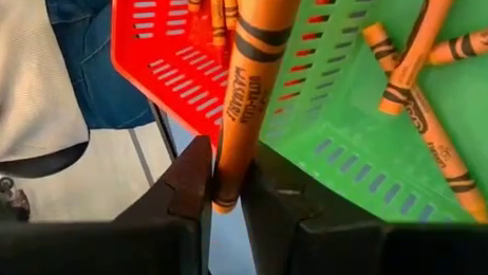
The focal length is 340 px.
State the gripper-frame displacement from the fingertips to the orange crayon near <483, 38>. Give it in cm.

Move 8.6 centimetres right, 3.2 centimetres up and 1.9 centimetres forward.

What's the along-axis gap between the gripper tips and the green tray near <357, 129> in cm?

5.4 centimetres more.

Is the green tray near <357, 129> sitting left or right of the fingertips?

Hmm, right.

